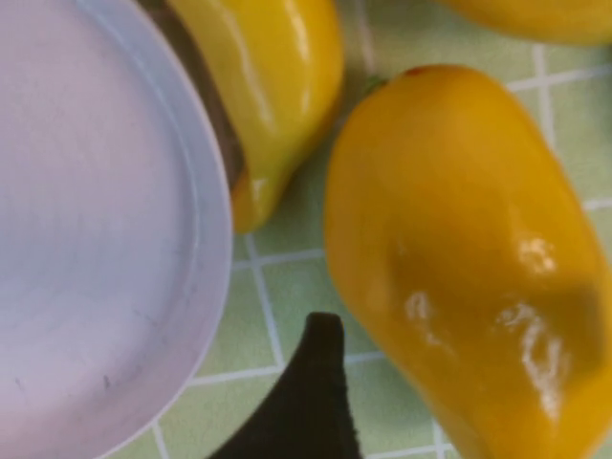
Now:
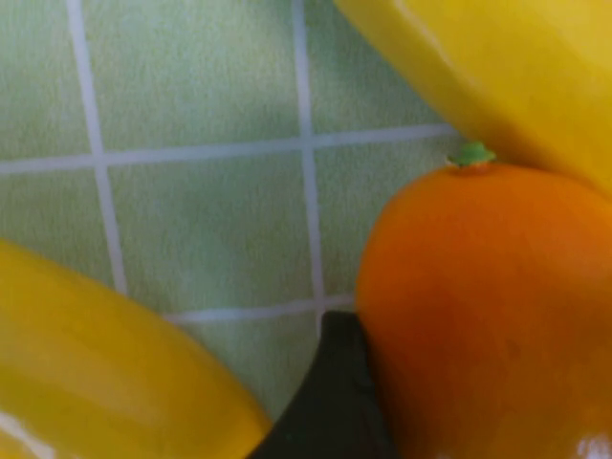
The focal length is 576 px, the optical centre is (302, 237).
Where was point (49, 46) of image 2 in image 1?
out of view
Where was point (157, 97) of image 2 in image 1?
out of view
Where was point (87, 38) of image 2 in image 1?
out of view
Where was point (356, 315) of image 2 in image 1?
on the gripper
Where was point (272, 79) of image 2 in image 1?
out of view
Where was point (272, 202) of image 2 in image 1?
out of view
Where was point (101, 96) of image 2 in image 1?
out of view
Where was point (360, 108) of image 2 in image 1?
out of view
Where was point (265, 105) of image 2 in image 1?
out of view
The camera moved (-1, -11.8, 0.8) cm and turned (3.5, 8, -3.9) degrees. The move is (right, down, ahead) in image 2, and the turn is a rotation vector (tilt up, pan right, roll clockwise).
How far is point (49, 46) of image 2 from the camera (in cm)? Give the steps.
Same point in image 1: out of view, so can't triangulate
Depth by eye ≈ 12.8 cm
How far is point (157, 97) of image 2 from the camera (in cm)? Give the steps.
Same point in image 1: out of view, so can't triangulate
Depth by eye ≈ 13.2 cm
